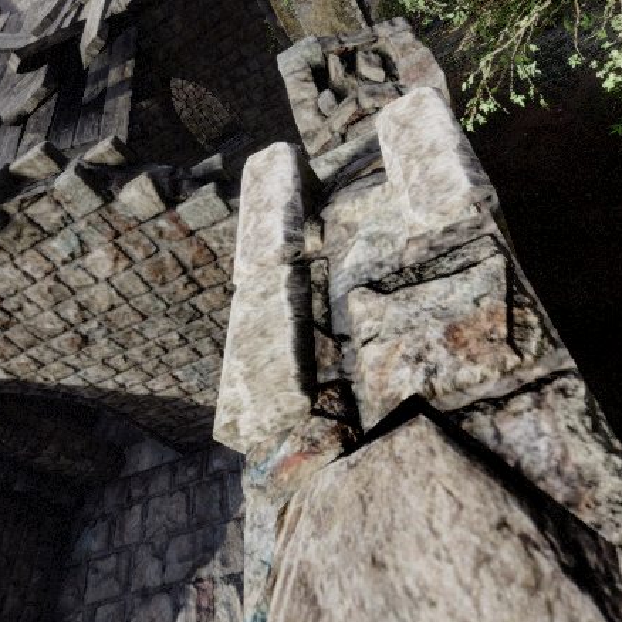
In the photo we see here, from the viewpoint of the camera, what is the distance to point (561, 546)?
68 cm

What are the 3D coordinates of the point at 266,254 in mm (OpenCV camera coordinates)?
(-136, -172, 1339)

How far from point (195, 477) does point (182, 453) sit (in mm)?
583

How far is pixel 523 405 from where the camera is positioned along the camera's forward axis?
0.83m

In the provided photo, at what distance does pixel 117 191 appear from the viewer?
15.3ft

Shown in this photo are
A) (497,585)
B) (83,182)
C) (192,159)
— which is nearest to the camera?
(497,585)

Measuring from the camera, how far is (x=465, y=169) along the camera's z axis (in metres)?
1.17

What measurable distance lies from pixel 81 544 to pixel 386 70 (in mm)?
10913

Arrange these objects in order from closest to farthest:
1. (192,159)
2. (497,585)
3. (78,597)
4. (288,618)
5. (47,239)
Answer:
(497,585) < (288,618) < (47,239) < (78,597) < (192,159)

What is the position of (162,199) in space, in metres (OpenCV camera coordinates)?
(-1.60, -1.21, 4.71)

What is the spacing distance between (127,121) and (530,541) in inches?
345

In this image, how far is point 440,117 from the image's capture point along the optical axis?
1.34 meters

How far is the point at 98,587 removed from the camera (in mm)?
9299

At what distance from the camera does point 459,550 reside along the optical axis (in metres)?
0.68

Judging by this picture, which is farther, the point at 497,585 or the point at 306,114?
the point at 306,114

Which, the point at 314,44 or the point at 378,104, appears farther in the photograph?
the point at 314,44

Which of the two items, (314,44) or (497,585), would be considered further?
(314,44)

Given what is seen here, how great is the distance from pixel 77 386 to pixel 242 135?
10.3 m

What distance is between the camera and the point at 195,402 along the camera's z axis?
27.3 feet

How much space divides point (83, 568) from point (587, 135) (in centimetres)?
1498

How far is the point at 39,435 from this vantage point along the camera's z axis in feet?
28.7

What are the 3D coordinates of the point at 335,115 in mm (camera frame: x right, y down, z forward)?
(220, -1773, 3968)

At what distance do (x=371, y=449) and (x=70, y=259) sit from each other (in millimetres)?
5423
